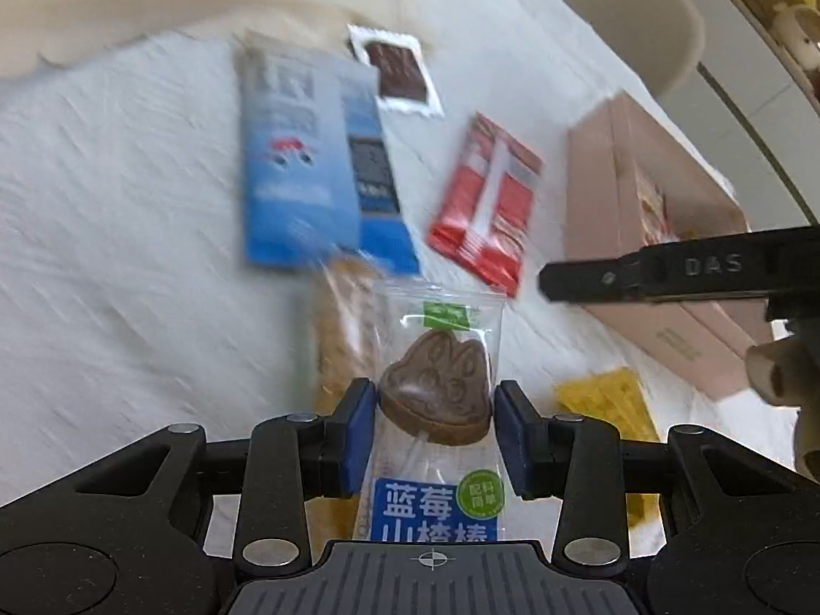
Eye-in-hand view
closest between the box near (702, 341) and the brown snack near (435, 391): brown snack
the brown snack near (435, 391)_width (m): 0.03
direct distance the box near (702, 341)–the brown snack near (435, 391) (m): 0.32
